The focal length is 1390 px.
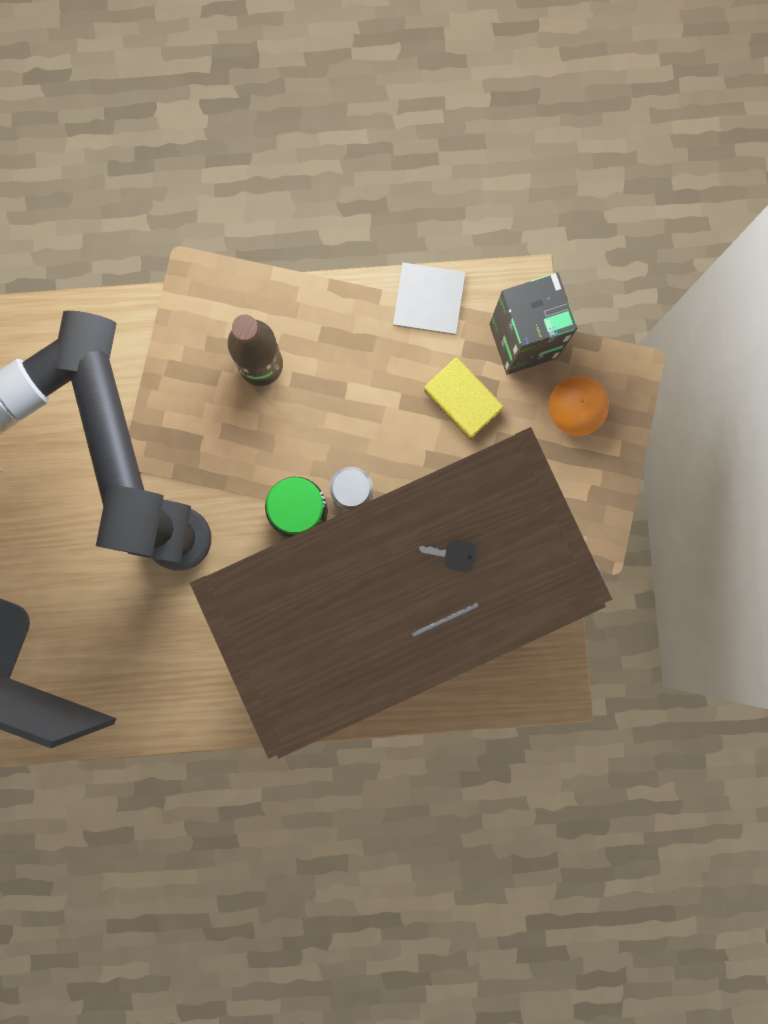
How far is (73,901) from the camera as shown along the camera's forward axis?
8.509 ft

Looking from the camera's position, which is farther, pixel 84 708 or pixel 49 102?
pixel 49 102

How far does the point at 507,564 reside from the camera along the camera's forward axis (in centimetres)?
118.3

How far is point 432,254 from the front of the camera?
2698 millimetres

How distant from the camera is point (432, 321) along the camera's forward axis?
185.2 centimetres

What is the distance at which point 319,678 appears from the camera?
1174mm

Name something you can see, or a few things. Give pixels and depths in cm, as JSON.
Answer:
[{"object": "sponge", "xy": [463, 398], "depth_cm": 182.4}, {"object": "key", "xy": [455, 554], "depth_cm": 117.9}]

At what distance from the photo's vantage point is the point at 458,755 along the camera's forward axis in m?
2.620

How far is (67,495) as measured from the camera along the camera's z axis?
72.56 inches

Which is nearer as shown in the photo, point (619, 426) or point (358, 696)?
point (358, 696)

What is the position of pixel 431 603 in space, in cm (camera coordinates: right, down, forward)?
(4.0, 7.8, 117.9)

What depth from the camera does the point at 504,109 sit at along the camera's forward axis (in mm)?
2722

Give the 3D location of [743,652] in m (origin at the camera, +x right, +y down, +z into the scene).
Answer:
(0.526, 0.206, 2.037)

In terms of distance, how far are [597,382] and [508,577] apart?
685 mm

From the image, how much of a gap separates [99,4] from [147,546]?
1.607 meters

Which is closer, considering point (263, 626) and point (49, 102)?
point (263, 626)

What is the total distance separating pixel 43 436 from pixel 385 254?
1.042m

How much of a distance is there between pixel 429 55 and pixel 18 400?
1450 millimetres
